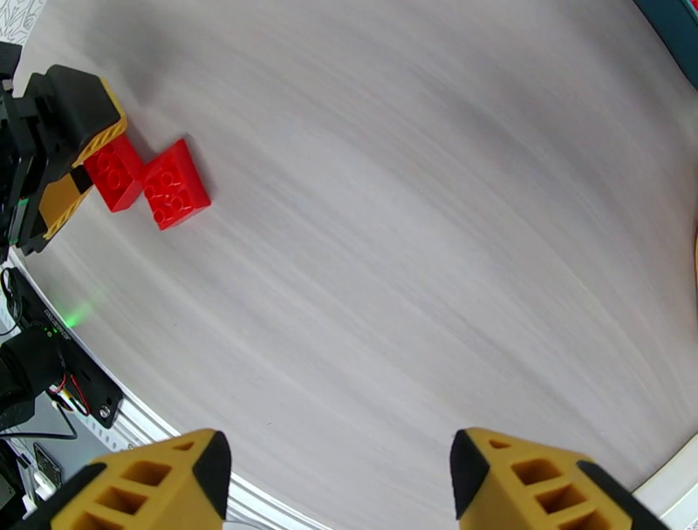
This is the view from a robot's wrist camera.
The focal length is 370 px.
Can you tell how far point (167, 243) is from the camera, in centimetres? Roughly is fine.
The camera is 22 centimetres from point (167, 243).

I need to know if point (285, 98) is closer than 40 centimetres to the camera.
yes

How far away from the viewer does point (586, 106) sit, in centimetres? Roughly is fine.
Somewhere near 16 centimetres.

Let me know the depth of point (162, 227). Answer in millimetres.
I'd estimate 203 millimetres.

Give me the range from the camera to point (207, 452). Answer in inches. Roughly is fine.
That's 3 inches.

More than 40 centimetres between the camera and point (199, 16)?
no

